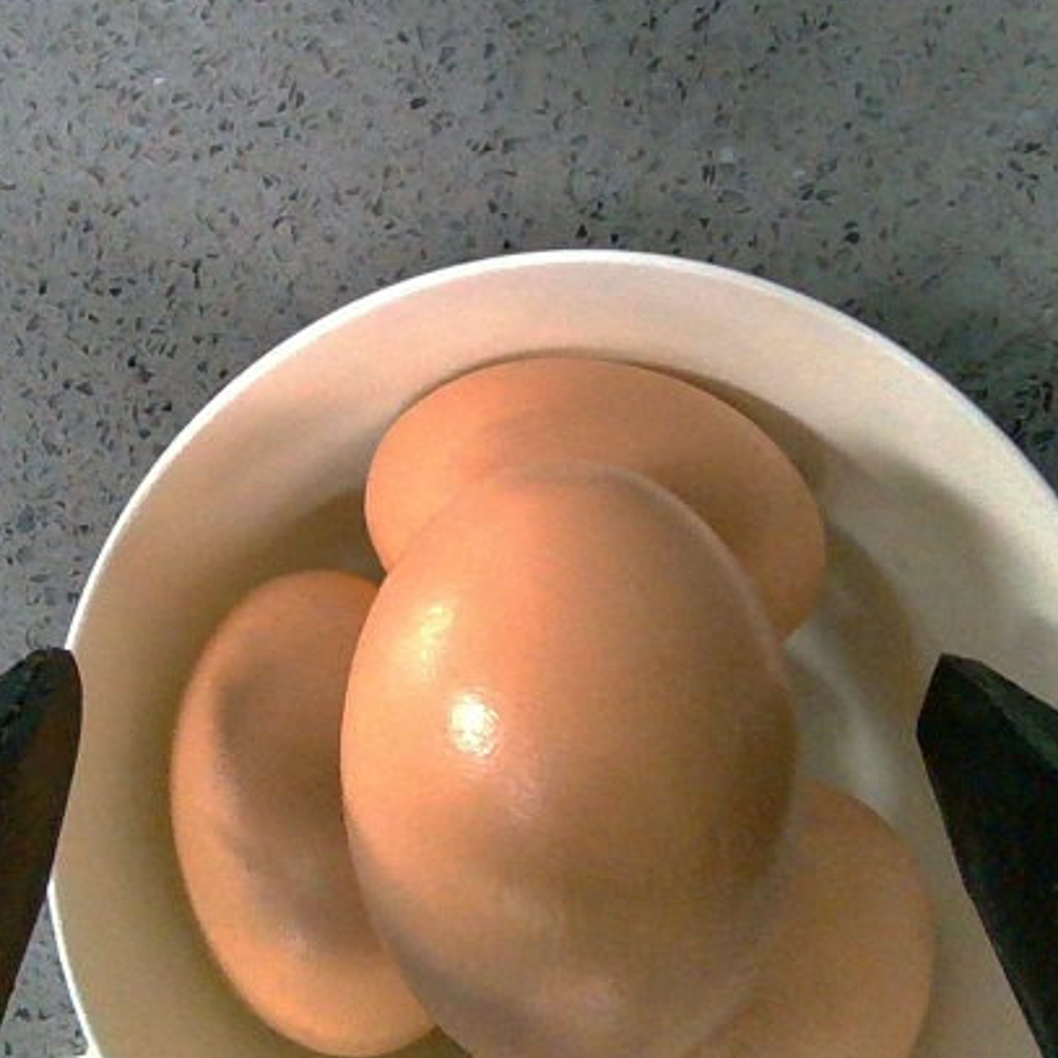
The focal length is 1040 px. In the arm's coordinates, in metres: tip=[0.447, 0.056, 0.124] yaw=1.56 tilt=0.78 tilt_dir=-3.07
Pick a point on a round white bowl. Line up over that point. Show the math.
Round white bowl: at (222, 445)
Going straight down, the gripper lands at: (482, 686)
Offset right in the image ≈ -0.031 m
Offset up in the image ≈ 0.028 m
Image right, in the arm's axes = (cos(yaw), sin(yaw)) = (cos(1.56), sin(1.56)) = (0.011, 1.000)
Image up, in the arm's axes = (-sin(yaw), cos(yaw)) = (-1.000, 0.011)
Move = offset right × image right + offset up × image up = -0.031 × (0.011, 1.000) + 0.028 × (-1.000, 0.011) = (-0.028, -0.031) m
Goal = tip + move = (0.447, 0.056) + (-0.028, -0.031) = (0.419, 0.025) m
Distance to move = √((-0.028)² + (-0.031)²) = 0.042 m
Lined up before moving (within 0.02 m)? 0.042 ≥ 0.02, so no
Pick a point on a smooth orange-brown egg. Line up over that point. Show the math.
Smooth orange-brown egg: at (570, 768)
Going straight down, the gripper lands at: (482, 686)
Offset right in the image ≈ 0.007 m
Offset up in the image ≈ -0.007 m
Image right, in the arm's axes = (cos(yaw), sin(yaw)) = (cos(1.56), sin(1.56)) = (0.011, 1.000)
Image up, in the arm's axes = (-sin(yaw), cos(yaw)) = (-1.000, 0.011)
Move = offset right × image right + offset up × image up = 0.007 × (0.011, 1.000) + (-0.007) × (-1.000, 0.011) = (0.007, 0.007) m
Goal = tip + move = (0.447, 0.056) + (0.007, 0.007) = (0.454, 0.063) m
Distance to move = √(0.007² + 0.007²) = 0.010 m
Lined up before moving (within 0.02 m)? 0.010 < 0.02, so yes
